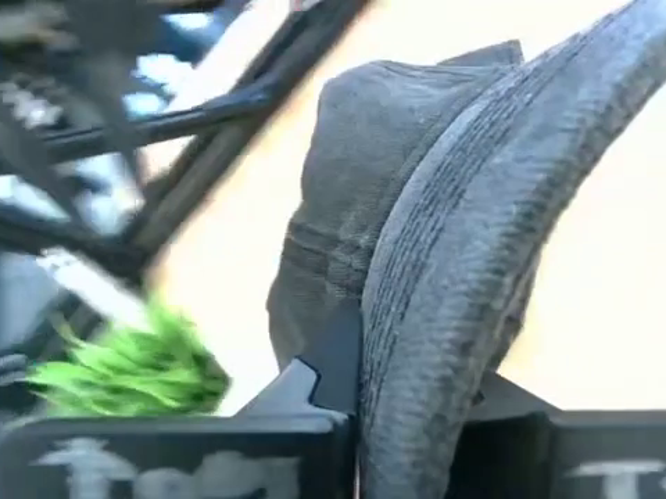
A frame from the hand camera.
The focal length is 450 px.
Input: how far away is the surface at (562, 467) from the camera in this shot
[centimeters] A rough figure will do.
Output: approximately 4 cm
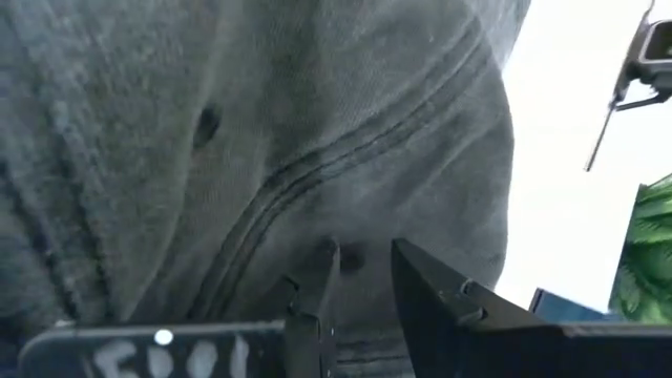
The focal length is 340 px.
Input: how far away is the cloth near (357, 267) from the camera in this shot
[centimeters] A rough figure will do.
Output: approximately 12 cm
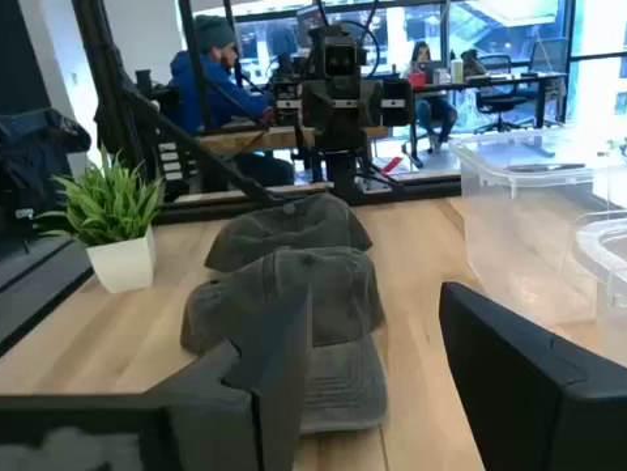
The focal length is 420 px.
Input: how far away is the table near (422, 272) from the camera in this shot
[centimeters] A rough figure will do.
Output: approximately 50 cm
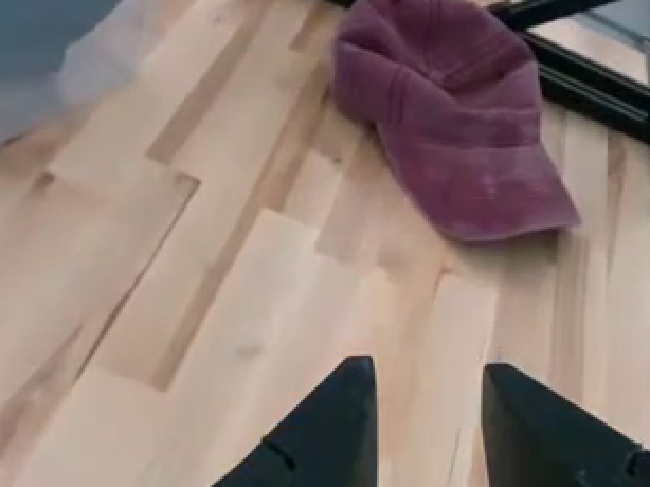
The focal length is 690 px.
Input: how far away is the surface at (416, 477) from the camera in this shot
[centimeters] A rough figure will do.
Output: approximately 46 cm
